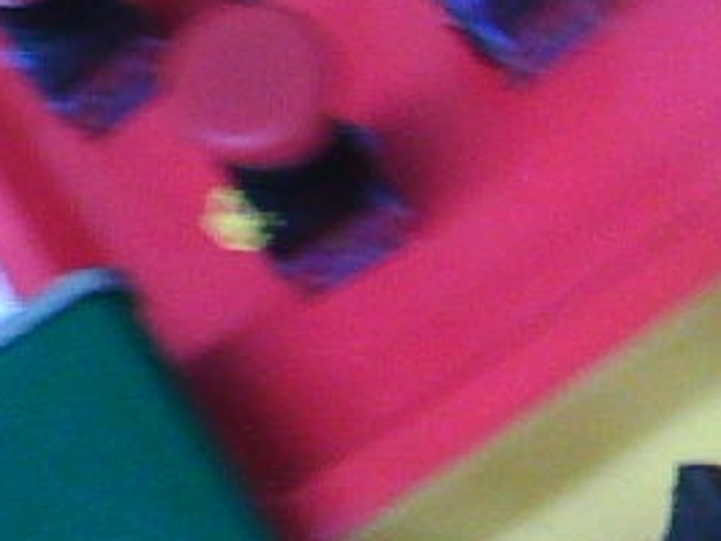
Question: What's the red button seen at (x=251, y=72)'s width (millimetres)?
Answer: ~32 mm.

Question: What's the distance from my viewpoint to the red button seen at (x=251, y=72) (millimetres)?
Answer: ~281 mm.

